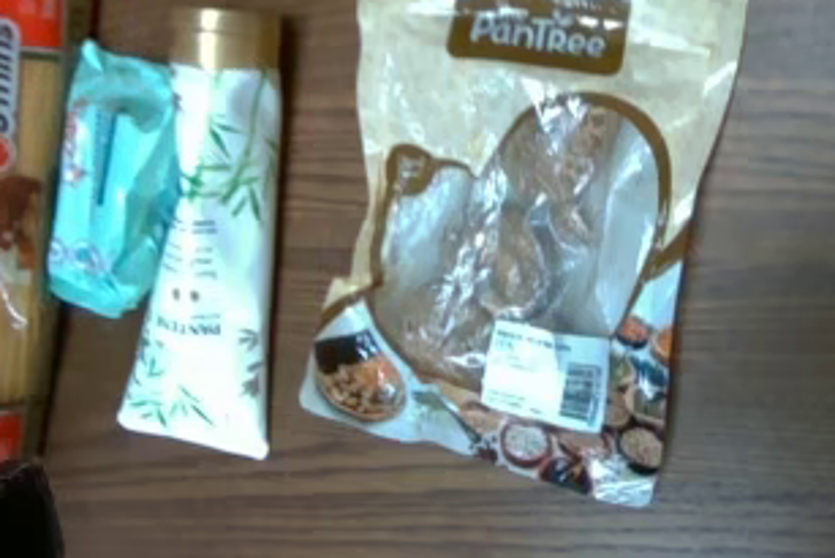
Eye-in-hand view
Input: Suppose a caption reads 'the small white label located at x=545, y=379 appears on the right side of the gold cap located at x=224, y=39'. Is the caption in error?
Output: no
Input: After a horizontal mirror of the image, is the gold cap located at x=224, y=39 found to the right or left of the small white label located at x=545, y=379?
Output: right
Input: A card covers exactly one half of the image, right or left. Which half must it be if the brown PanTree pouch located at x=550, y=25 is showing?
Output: left
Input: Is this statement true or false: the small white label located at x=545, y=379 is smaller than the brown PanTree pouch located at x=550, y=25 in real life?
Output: true
